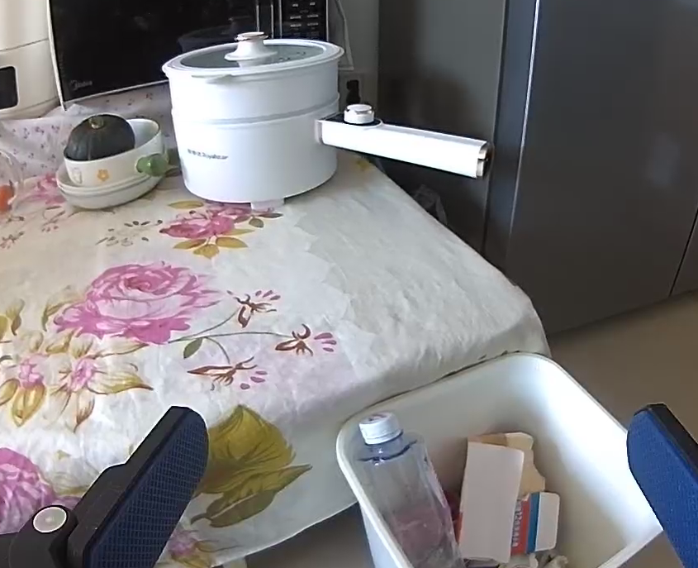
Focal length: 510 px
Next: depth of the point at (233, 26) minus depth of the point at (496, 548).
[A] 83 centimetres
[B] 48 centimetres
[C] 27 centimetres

[C]

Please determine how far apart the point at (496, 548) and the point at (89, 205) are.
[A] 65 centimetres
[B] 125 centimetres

[A]

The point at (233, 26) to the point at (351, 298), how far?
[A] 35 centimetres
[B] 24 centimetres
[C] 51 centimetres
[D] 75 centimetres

[C]

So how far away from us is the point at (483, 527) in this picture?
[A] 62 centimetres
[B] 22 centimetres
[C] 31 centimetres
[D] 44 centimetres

[D]

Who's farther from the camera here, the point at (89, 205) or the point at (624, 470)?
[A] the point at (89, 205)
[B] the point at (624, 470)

[A]

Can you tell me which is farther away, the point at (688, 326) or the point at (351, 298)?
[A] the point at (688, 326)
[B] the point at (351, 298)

[A]

